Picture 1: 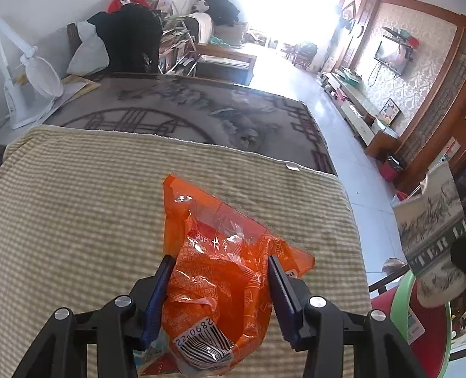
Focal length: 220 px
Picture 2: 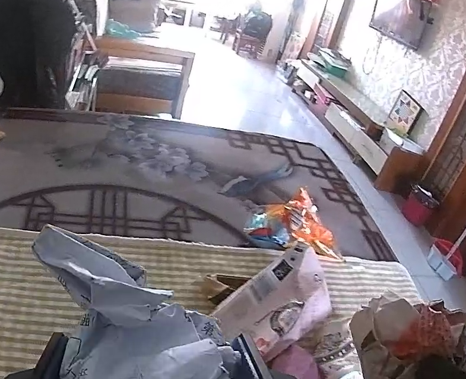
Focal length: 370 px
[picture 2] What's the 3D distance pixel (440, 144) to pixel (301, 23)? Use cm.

280.8

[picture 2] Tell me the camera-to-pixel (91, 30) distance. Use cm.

170.6

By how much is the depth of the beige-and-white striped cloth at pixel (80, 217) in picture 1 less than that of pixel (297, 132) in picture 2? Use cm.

275.8

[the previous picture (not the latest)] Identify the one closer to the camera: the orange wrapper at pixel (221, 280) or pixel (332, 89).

orange wrapper at pixel (221, 280)

